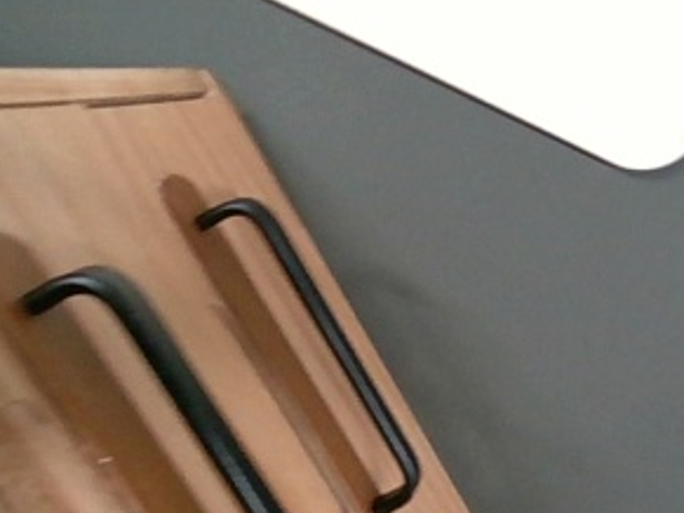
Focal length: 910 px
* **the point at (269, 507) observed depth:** 28.8 cm
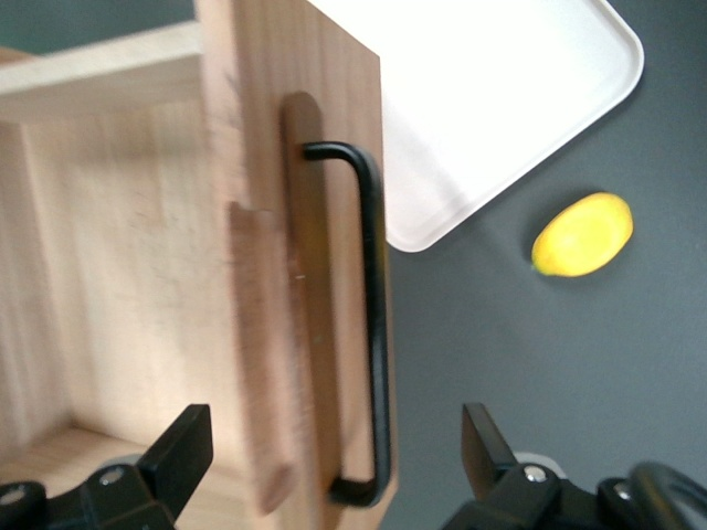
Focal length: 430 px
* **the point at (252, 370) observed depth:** 15.4 cm
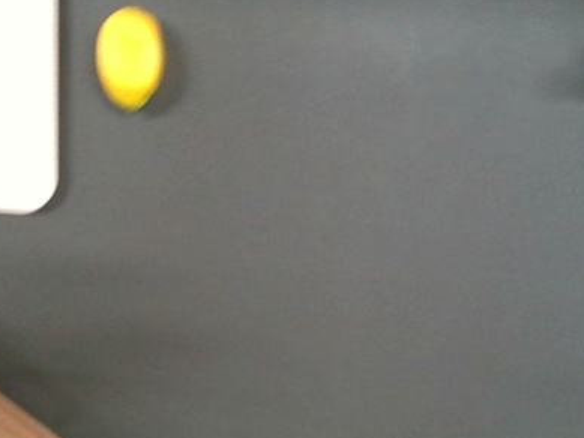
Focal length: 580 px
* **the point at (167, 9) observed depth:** 52.8 cm
